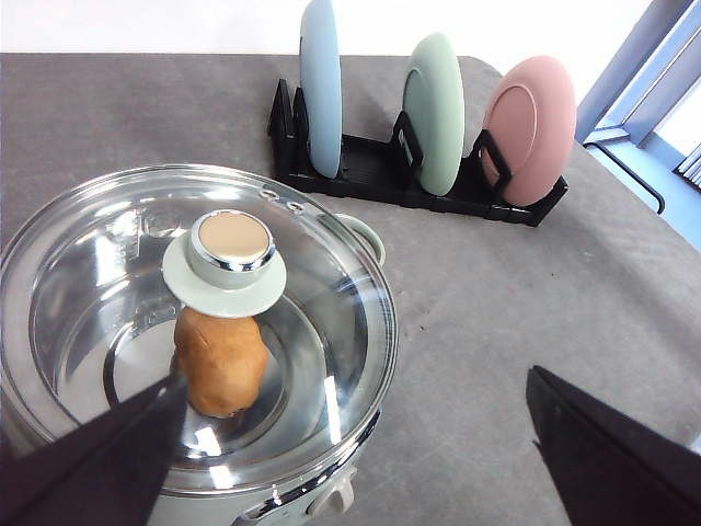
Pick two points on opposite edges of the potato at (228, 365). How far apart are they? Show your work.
True span ≈ 6.1 cm
Edges: (177, 358), (264, 371)
Apparent span = √((264 - 177)² + (371 - 358)²) = 88 px
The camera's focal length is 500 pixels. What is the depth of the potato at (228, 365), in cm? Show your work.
Distance from the camera = focal length · true span / apparent span = 500 · 6.1 / 88 = 34.7 cm
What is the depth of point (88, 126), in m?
0.584
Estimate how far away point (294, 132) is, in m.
0.601
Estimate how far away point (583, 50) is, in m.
1.338
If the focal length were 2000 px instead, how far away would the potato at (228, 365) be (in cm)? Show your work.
Distance from the camera = focal length · true span / apparent span = 2000 · 6.1 / 88 = 138.6 cm
